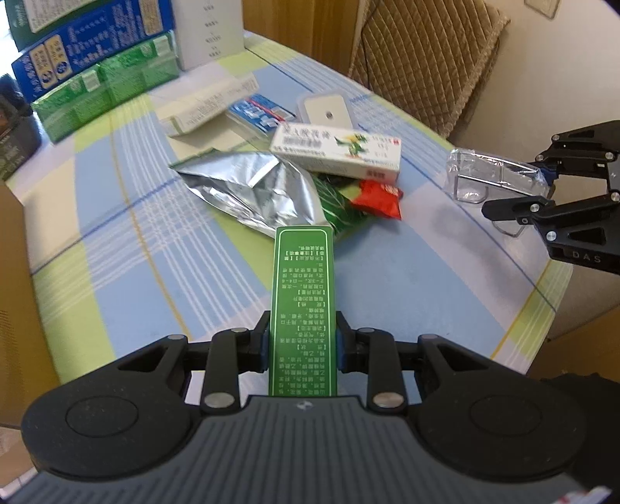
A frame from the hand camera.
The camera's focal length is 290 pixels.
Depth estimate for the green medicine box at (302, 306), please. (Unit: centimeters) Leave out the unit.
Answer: 13
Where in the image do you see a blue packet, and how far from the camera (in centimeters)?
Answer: (260, 113), 32 centimetres
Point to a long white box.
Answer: (205, 109)
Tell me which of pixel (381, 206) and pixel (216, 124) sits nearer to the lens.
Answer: pixel (381, 206)
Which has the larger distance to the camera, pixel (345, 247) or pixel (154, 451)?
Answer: pixel (345, 247)
